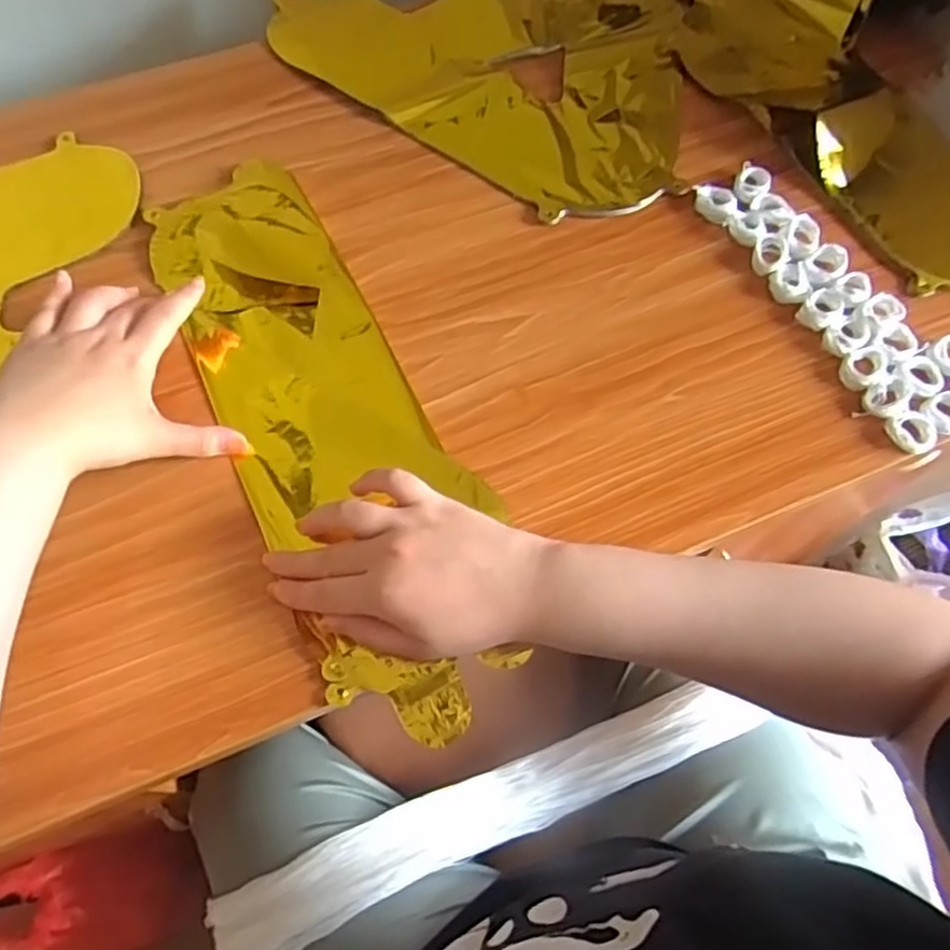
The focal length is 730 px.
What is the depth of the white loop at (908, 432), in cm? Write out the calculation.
Endpoints: (885, 432), (937, 432)
Real size ≈ 3.4 cm
Size in pixels = 937 - 885 = 52 px
Depth = focal length * real size / size in pixels = 730 * 3.4 / 52 = 47.7 cm
